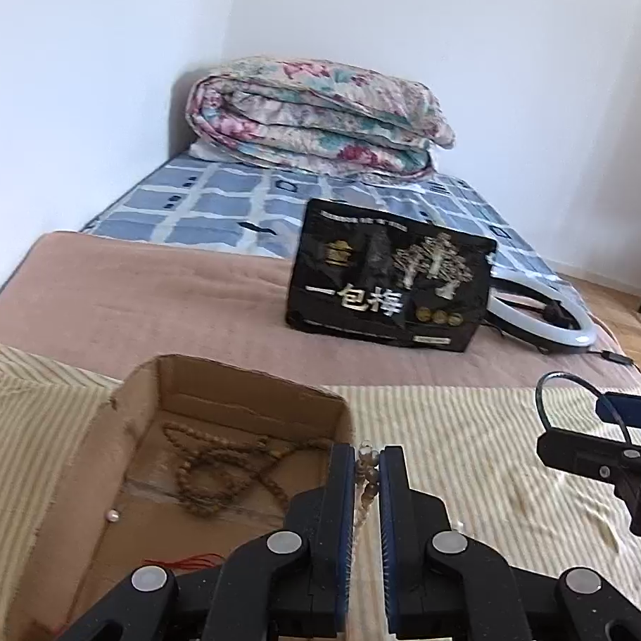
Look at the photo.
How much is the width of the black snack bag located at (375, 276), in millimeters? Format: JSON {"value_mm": 148}
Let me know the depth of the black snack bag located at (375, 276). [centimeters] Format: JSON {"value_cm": 49.2}
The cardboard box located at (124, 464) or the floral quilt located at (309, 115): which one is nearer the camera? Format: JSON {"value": "cardboard box"}
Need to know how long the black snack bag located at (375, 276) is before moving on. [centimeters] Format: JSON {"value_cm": 23.5}
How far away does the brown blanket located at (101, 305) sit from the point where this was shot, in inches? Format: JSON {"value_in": 17.5}
